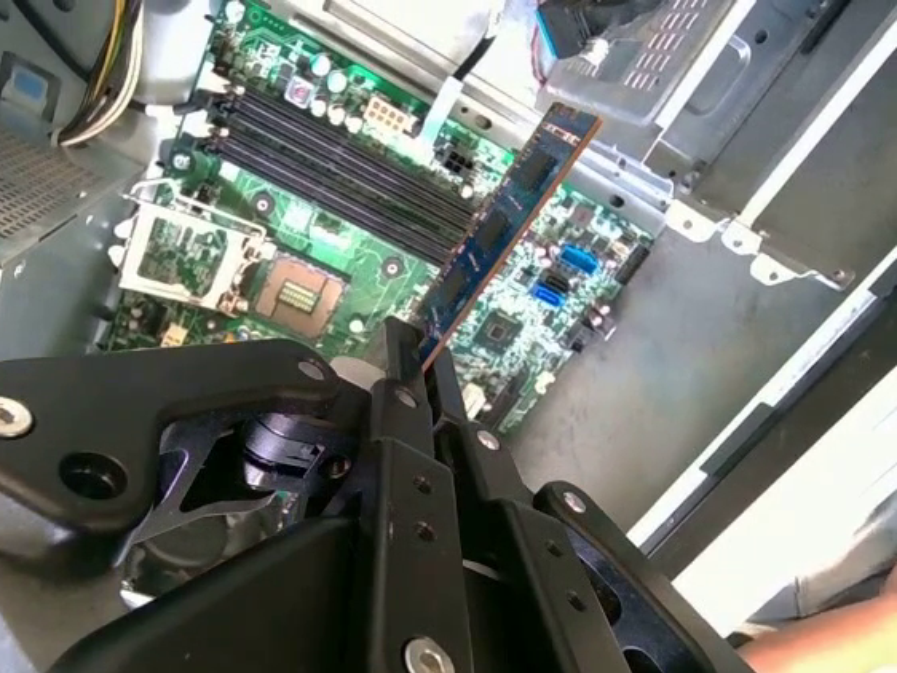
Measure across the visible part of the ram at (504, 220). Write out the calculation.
Physical span ≈ 6.0 cm
Endpoints: (426, 338), (578, 111)
Span in pixels = √((578 - 426)² + (338 - 111)²) = 273 px
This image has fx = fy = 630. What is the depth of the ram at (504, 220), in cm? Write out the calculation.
Depth = focal length · physical span / span in pixels = 630 · 6.0 / 273 = 13.8 cm
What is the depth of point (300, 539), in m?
0.080
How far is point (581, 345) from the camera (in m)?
0.360
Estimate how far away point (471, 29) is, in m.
0.298
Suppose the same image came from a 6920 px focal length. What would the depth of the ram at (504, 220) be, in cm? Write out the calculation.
Depth = focal length · physical span / span in pixels = 6920 · 6.0 / 273 = 152.1 cm
